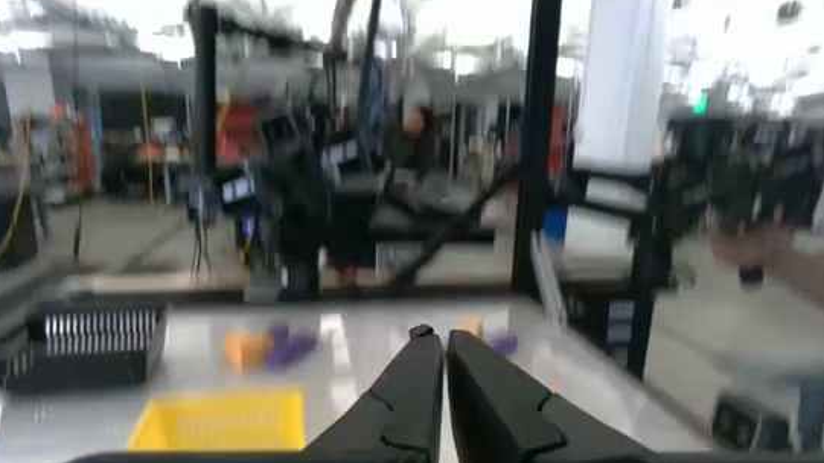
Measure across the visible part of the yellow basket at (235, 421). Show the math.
Physical size ≈ 11.8 cm
Edges: (139, 420), (302, 420)
Size in the image = 302 - 139 = 163 px
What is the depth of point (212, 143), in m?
1.28
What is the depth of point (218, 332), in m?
0.68
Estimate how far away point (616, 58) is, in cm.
267.8
